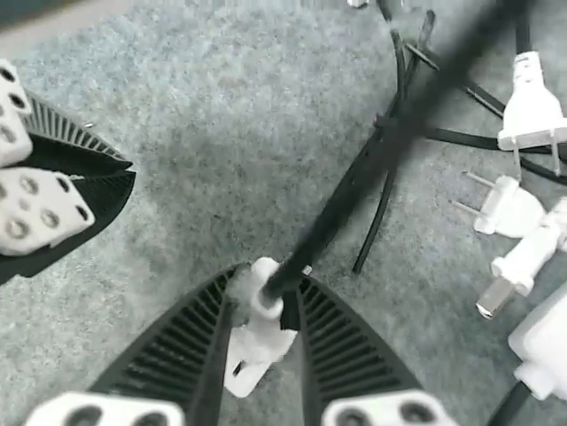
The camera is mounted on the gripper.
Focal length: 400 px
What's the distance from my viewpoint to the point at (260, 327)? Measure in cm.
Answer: 12.5 cm
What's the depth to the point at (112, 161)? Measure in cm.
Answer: 16.9 cm
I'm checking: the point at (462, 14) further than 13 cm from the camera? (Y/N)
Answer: Y
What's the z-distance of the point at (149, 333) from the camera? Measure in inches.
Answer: 3.7 in
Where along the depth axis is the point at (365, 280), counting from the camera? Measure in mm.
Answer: 177 mm
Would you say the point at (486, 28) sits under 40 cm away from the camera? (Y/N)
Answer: Y
